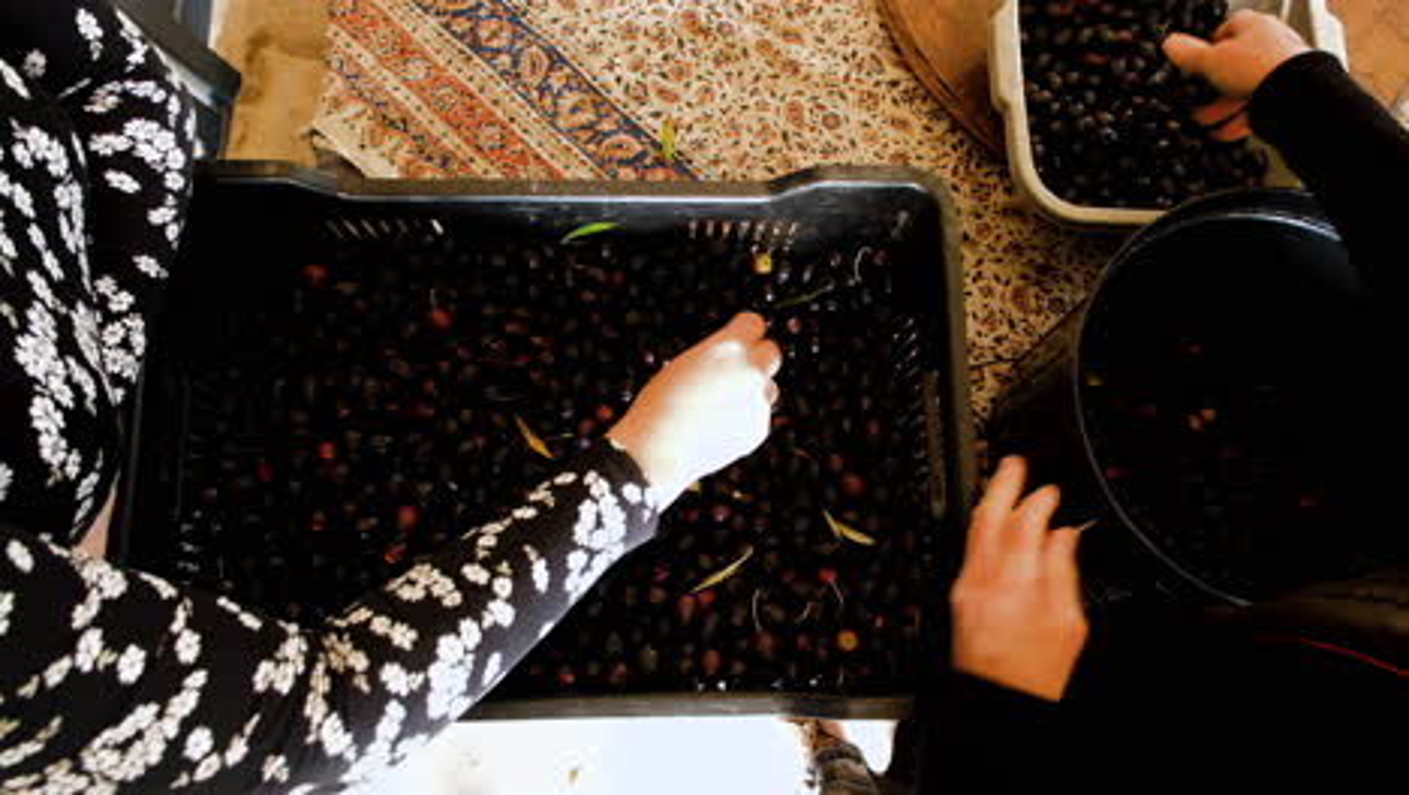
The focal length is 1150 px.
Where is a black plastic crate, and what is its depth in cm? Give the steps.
Pixel: (549, 344)
Edges: (152, 362), (970, 465)
Size in the image = √((970 - 152)² + (465 - 362)²) = 824 px
Physical size ≈ 55.0 cm
Distance from the camera = focal length · physical size / size in the image = 1150 · 55.0 / 824 = 76.8 cm
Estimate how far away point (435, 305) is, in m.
0.78
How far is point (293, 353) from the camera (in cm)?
76.7
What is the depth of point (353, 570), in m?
0.73
